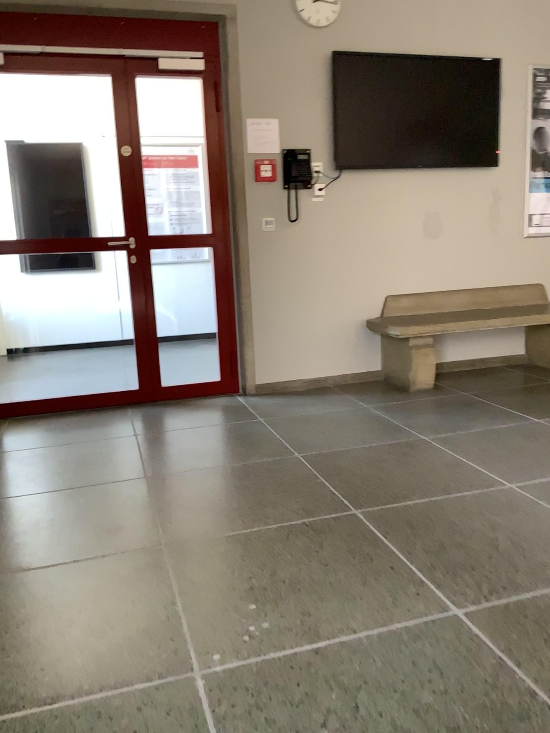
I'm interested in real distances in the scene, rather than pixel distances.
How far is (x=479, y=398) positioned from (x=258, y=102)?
2366 mm

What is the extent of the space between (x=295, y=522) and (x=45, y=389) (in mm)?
2602

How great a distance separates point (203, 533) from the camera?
7.19ft

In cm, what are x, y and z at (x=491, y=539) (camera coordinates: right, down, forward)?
(72, 58, 206)

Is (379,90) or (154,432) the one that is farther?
(379,90)

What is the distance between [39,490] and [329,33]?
3330mm

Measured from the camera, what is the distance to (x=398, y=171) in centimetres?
428

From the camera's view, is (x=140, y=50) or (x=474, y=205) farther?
(x=474, y=205)

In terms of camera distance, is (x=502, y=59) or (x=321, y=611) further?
(x=502, y=59)

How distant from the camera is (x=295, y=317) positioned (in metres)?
4.28

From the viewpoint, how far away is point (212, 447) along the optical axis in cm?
313

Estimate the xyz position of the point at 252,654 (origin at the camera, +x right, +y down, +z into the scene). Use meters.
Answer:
(-0.06, 0.72, 1.55)

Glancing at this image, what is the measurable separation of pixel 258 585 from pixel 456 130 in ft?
11.9

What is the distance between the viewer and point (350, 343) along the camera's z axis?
4.43 metres

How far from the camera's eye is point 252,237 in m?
4.09

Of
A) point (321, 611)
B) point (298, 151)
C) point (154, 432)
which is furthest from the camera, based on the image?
point (298, 151)

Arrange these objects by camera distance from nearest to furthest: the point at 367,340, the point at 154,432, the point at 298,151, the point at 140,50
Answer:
the point at 154,432 → the point at 140,50 → the point at 298,151 → the point at 367,340

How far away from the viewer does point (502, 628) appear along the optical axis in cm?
160

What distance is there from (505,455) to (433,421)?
618 millimetres

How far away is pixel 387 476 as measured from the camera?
105 inches

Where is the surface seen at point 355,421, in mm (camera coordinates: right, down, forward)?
(458, 311, 3470)

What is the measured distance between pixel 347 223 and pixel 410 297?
729 millimetres

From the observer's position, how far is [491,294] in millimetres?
4617
